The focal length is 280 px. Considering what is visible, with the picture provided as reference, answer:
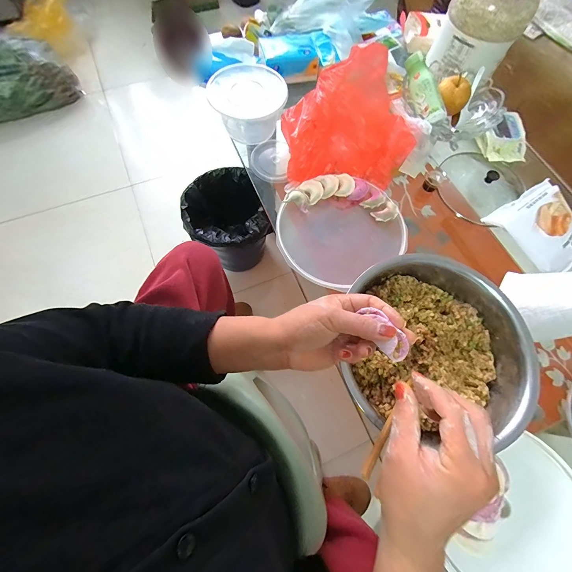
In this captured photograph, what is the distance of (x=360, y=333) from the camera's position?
0.262 m

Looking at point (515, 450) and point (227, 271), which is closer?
point (515, 450)

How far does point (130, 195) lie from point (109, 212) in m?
0.105

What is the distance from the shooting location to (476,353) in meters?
0.448

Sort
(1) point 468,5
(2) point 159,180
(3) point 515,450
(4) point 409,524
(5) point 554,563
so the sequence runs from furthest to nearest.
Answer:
1. (2) point 159,180
2. (1) point 468,5
3. (3) point 515,450
4. (5) point 554,563
5. (4) point 409,524

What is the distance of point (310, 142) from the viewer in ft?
1.901

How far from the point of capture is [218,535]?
200 millimetres

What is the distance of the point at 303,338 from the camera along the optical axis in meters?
0.268

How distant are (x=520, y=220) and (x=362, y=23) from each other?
62.5 centimetres

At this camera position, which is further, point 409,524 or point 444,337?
point 444,337

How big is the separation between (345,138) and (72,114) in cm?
125.5

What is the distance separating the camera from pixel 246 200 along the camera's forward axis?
2.973 ft

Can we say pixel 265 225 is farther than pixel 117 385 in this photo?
Yes

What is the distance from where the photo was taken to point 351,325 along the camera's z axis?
0.857 ft

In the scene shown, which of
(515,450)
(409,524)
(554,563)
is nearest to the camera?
(409,524)

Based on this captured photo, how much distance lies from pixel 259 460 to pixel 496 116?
808 millimetres

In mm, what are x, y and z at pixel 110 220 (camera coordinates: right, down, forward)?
(-667, -248, 1052)

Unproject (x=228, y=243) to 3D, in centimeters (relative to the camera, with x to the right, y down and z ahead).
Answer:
(-15.6, -11.6, 74.9)

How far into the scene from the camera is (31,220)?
980mm

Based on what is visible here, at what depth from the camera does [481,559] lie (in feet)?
1.242

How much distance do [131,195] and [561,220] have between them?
1298 millimetres

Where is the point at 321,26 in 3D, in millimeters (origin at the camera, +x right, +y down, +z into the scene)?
(91, -666, 711)

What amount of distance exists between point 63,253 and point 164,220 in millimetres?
396
